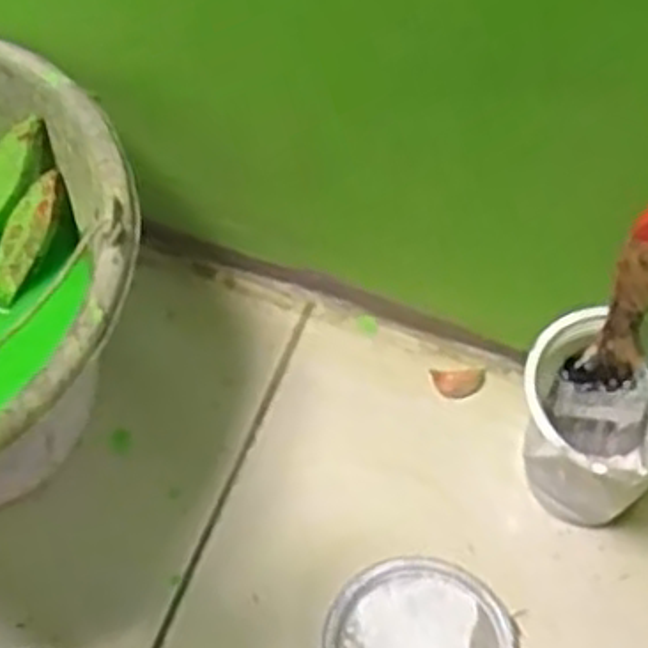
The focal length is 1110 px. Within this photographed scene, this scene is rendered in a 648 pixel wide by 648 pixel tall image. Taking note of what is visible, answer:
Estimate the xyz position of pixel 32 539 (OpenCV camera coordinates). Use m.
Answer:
(-0.162, 0.120, 0.609)

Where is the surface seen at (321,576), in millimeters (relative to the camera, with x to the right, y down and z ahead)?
(-2, 134, 589)

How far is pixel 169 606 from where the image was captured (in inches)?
23.04

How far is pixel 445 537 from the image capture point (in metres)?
0.600

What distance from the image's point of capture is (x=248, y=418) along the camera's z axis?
0.634 meters

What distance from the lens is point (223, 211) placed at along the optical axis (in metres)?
0.643

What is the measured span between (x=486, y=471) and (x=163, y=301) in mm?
220

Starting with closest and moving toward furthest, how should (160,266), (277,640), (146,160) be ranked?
(277,640) < (146,160) < (160,266)

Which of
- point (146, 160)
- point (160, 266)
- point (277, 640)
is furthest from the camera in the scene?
point (160, 266)

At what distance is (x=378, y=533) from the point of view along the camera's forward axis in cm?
60.0

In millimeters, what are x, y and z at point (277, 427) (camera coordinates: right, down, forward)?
(-27, 59, 634)

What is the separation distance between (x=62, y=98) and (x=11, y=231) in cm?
7.8

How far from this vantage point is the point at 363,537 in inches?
23.60

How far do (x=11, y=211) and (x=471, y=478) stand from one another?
0.942 feet

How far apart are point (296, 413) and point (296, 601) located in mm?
109

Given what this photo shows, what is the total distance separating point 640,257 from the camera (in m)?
0.502

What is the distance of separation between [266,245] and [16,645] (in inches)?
10.35

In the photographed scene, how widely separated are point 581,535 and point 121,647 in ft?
0.825

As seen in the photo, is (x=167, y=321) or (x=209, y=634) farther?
(x=167, y=321)

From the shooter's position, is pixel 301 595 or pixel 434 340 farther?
pixel 434 340

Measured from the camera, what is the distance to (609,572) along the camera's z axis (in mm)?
596

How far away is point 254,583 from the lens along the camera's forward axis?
0.589 meters
